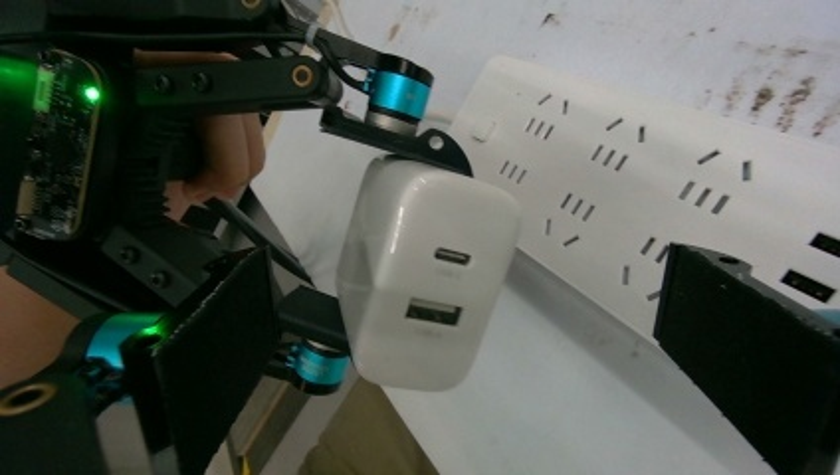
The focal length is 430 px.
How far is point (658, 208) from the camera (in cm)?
16.9
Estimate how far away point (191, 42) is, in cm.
9.1
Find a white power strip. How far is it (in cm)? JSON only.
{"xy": [632, 187], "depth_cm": 17.8}
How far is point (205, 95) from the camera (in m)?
0.09
